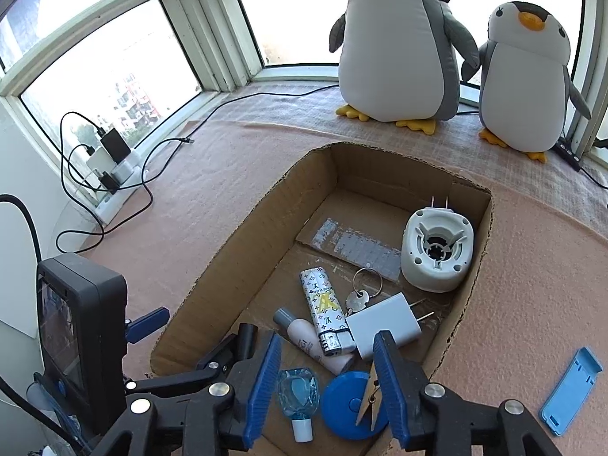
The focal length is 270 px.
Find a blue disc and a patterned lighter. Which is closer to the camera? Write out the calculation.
Blue disc: pixel (347, 407), depth ≈ 16.8 cm
Patterned lighter: pixel (323, 310), depth ≈ 20.4 cm
Compare the depths: 16.8 < 20.4
Closer to the camera: blue disc
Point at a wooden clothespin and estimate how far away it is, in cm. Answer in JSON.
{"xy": [369, 398], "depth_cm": 15.7}
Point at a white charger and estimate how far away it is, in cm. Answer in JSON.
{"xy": [387, 323], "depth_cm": 18.7}
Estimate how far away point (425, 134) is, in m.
0.324
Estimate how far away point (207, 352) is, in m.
0.220
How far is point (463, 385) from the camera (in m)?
0.178
